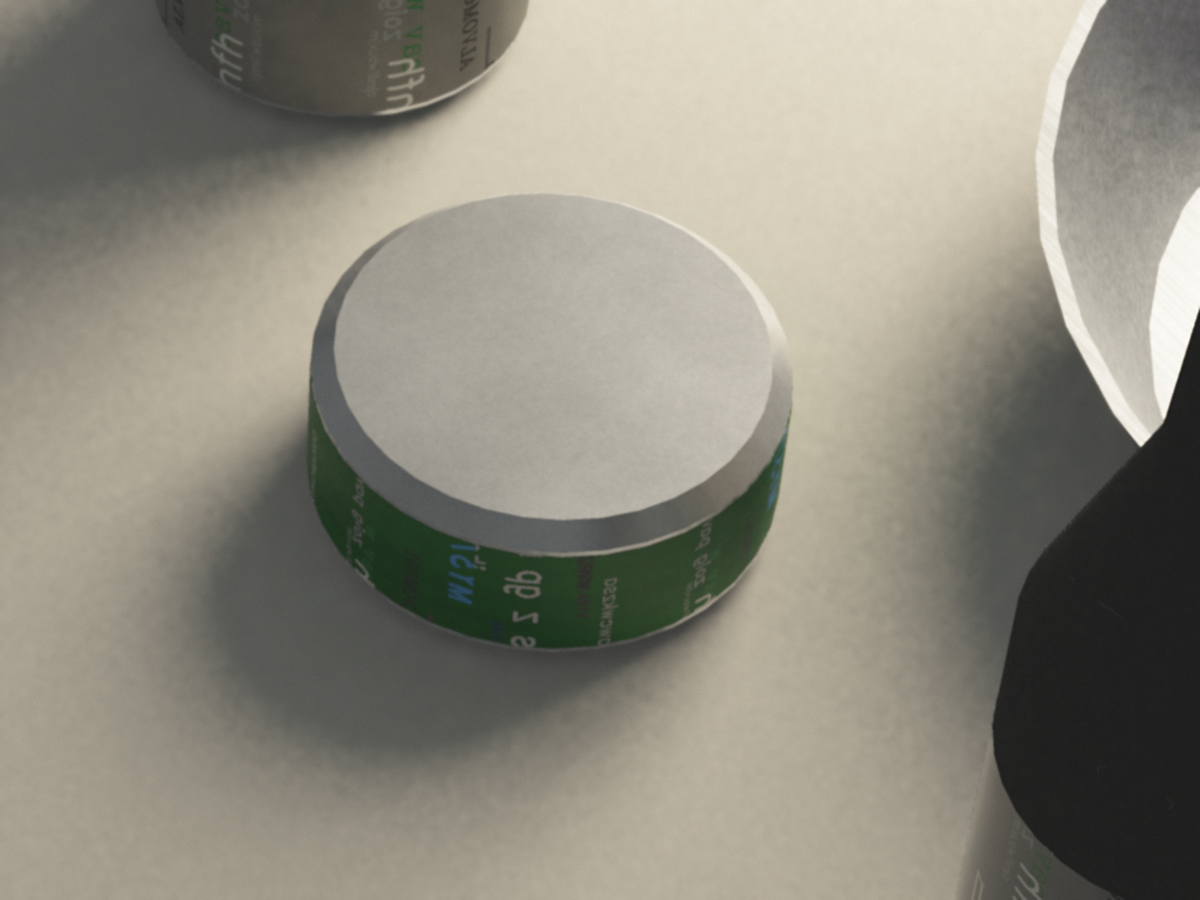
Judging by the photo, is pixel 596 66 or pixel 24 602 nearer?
pixel 24 602

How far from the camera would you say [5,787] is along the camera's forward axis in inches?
32.54

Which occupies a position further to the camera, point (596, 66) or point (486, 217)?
point (596, 66)

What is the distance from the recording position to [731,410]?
2.779 feet

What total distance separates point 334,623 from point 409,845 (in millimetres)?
50

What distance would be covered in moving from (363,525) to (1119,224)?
0.159m

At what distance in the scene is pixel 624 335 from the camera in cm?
85.7

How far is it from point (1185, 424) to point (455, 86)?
319 millimetres

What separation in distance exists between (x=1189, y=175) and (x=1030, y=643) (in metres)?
0.270

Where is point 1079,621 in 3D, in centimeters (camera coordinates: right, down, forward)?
(6.6, 2.3, 66.8)

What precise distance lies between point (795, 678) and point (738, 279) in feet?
0.237

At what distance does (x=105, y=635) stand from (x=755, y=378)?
0.400ft

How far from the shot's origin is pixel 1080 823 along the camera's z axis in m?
0.680

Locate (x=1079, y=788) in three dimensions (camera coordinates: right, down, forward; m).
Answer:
(0.066, 0.047, 0.675)

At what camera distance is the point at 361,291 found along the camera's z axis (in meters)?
0.859

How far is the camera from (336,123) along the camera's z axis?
0.935 metres

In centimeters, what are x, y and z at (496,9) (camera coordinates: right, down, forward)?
(-2.0, -8.4, 93.0)

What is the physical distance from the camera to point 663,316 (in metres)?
0.860

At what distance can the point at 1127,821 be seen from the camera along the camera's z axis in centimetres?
67.3

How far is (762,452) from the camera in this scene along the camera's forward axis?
84.5cm
